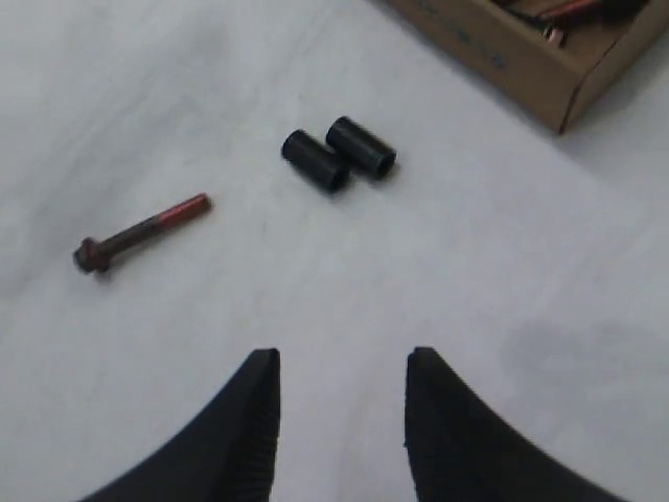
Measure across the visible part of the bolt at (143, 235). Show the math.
Physical size ≈ 7.2 cm
Endpoints: (76, 262), (208, 211)
Apparent size = √((208 - 76)² + (262 - 211)²) = 142 px
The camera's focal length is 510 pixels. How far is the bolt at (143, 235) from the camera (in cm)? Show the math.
Depth = focal length · physical size / apparent size = 510 · 7.2 / 142 = 25.9 cm
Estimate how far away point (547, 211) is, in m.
0.23
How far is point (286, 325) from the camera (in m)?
0.25
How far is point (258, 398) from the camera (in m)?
0.09
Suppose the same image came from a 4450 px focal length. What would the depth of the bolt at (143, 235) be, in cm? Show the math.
Depth = focal length · physical size / apparent size = 4450 · 7.2 / 142 = 225.6 cm
